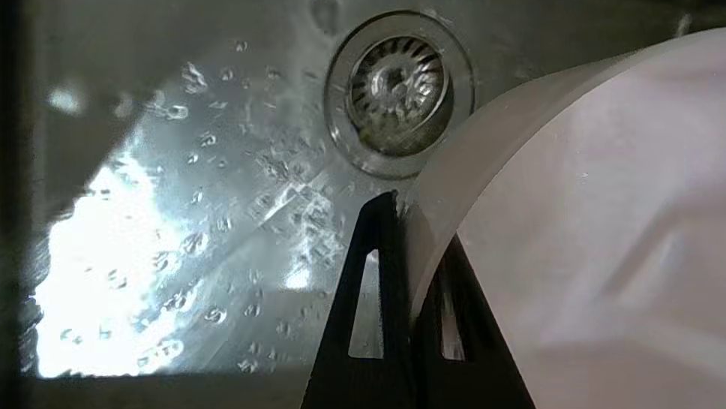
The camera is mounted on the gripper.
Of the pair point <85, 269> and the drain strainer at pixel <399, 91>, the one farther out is the drain strainer at pixel <399, 91>.
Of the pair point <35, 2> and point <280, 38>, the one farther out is point <280, 38>.
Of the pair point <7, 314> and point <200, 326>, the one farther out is point <200, 326>.
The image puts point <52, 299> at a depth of 306mm.
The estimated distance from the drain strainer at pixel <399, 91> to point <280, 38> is 93mm.
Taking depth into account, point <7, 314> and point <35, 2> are 177mm apart.
